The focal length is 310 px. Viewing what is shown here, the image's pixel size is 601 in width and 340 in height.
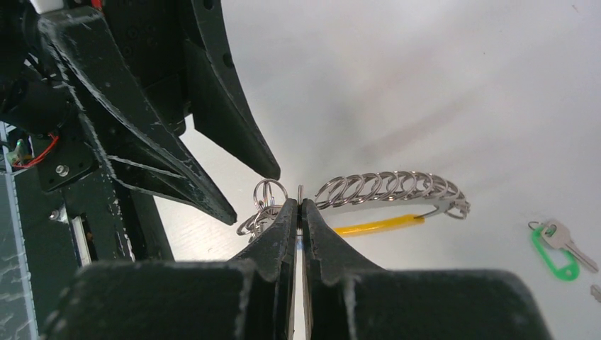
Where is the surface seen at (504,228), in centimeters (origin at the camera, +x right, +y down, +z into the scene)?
(18.9, 5.5, 28.4)

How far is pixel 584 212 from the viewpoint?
278mm

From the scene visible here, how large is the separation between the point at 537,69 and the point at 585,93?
0.161 ft

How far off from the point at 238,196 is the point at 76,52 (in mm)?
224

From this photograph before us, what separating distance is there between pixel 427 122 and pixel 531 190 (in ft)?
0.381

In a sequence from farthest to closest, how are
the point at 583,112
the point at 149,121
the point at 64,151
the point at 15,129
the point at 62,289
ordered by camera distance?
the point at 15,129, the point at 64,151, the point at 62,289, the point at 583,112, the point at 149,121

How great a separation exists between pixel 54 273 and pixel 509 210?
0.480 meters

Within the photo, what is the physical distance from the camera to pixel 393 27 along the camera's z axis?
0.366 meters

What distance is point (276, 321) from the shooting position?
0.053 metres

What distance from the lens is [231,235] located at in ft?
1.055

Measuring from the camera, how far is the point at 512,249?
27.8cm

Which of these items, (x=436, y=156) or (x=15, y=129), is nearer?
(x=436, y=156)

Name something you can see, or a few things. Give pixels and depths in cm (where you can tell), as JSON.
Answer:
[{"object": "green key", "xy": [556, 248], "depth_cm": 27.0}, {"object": "keyring", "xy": [390, 185]}]

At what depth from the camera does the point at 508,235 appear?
282 millimetres

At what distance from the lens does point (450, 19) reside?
35.8cm

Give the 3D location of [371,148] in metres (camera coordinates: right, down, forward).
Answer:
(0.072, -0.023, 0.326)

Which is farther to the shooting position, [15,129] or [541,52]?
[15,129]

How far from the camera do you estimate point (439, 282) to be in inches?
1.28
